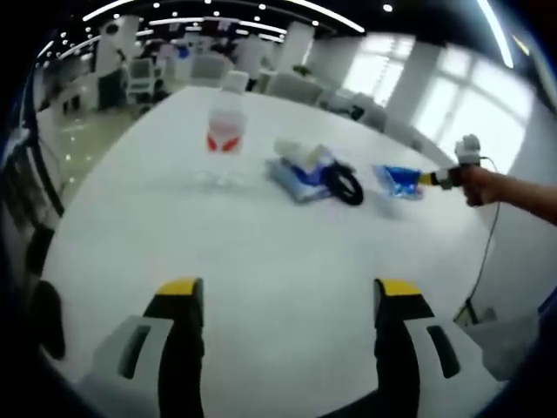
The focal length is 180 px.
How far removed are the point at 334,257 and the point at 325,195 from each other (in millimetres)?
135

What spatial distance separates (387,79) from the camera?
2.49 meters

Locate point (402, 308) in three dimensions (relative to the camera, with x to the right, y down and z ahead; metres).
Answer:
(0.061, 0.055, 0.072)

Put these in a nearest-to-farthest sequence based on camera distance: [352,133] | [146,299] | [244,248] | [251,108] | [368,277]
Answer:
1. [146,299]
2. [244,248]
3. [368,277]
4. [251,108]
5. [352,133]

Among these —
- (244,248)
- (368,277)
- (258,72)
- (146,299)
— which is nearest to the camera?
(146,299)

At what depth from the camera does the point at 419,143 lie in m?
2.08

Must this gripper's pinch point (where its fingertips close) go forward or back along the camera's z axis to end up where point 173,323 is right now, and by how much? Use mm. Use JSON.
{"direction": "back", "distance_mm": 64}

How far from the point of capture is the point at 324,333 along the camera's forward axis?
16.9 centimetres

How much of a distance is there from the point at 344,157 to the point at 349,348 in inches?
20.09

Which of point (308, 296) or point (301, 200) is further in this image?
point (301, 200)

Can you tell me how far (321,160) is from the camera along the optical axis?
0.43m

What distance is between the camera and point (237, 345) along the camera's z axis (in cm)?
13.7

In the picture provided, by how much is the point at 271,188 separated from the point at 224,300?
20.5cm

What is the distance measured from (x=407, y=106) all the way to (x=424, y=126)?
489 millimetres

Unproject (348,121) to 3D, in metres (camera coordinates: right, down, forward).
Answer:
(0.395, -0.526, 1.041)

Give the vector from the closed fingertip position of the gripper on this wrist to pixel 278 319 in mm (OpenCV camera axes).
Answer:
(-5, 72, 46)

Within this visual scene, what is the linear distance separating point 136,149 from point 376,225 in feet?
1.74

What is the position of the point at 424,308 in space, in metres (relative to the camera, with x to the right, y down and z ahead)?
(0.074, 0.055, 0.066)

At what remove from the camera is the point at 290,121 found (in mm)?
637

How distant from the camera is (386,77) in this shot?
249.9 centimetres

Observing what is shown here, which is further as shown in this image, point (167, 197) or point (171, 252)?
point (167, 197)

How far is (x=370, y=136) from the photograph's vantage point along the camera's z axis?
948mm

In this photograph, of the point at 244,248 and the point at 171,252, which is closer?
the point at 171,252

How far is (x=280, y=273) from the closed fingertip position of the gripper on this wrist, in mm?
95

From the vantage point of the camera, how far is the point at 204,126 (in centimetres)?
42.3

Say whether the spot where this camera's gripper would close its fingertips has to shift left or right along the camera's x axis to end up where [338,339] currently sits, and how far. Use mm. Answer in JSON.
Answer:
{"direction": "right", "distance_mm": 63}

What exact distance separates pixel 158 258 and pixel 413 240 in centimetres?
48.0
